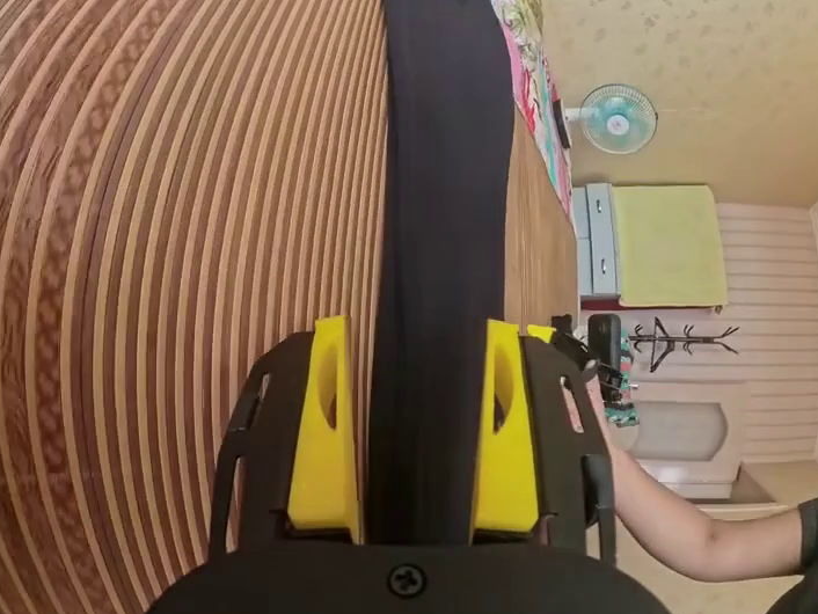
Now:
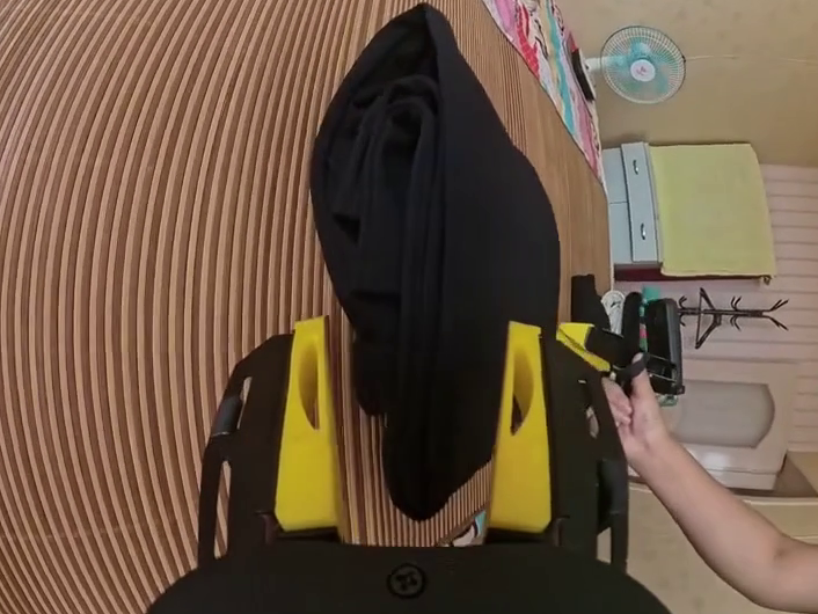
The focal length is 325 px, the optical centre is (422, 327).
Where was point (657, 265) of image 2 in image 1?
[616, 297]
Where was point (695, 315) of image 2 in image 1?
[650, 342]
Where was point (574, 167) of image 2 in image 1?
[555, 217]
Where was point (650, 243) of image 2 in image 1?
[610, 277]
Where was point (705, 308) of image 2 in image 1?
[659, 336]
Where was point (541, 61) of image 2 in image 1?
[537, 121]
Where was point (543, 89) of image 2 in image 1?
[537, 147]
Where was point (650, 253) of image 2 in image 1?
[609, 286]
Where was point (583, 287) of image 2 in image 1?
[560, 325]
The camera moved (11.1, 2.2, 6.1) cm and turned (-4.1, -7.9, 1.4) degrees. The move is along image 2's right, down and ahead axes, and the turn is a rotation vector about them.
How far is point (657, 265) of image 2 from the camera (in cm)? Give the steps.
Same point in image 1: (616, 297)
Lens distortion: too large to triangulate
Estimated depth ≈ 197.9 cm
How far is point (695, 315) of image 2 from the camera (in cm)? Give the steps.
Same point in image 1: (650, 342)
Lens distortion: too large to triangulate
Estimated depth ≈ 209.2 cm
